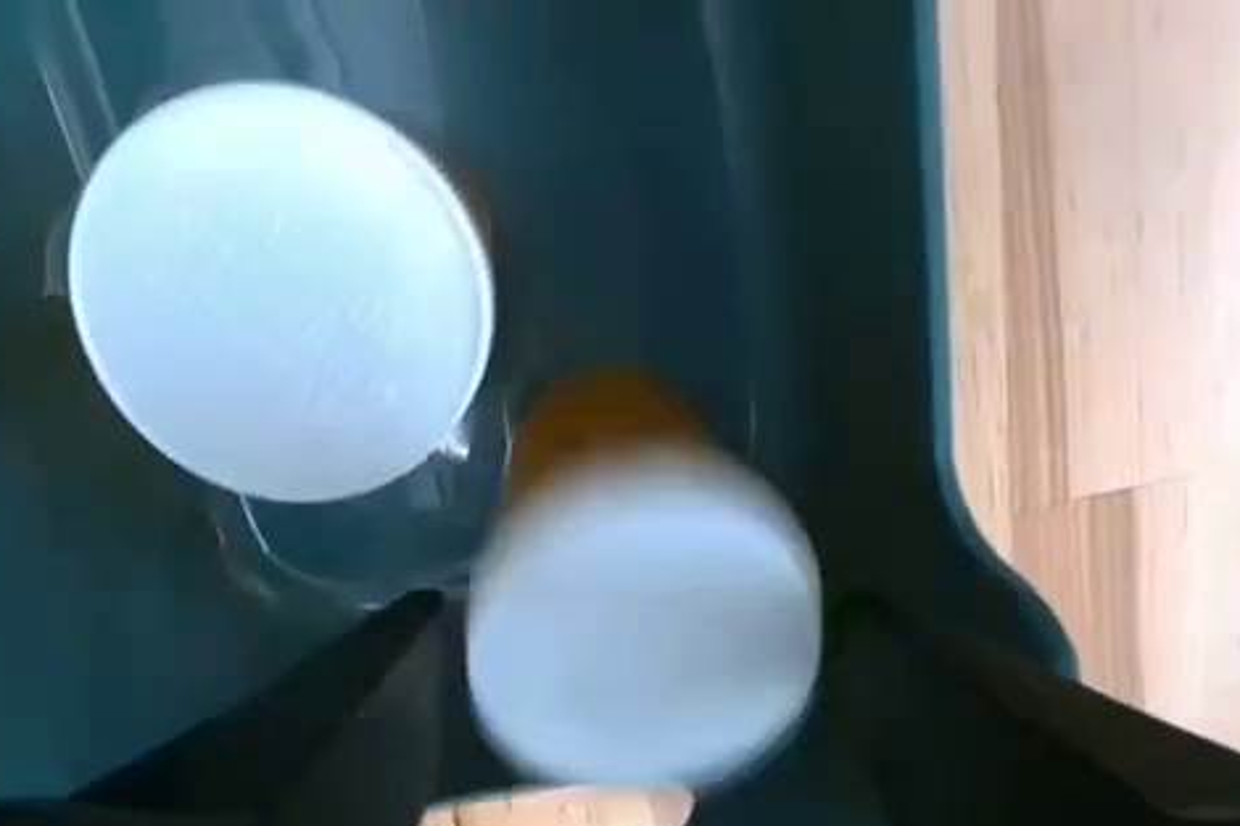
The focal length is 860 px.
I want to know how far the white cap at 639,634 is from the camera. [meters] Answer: 0.09
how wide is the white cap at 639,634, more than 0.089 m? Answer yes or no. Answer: No.
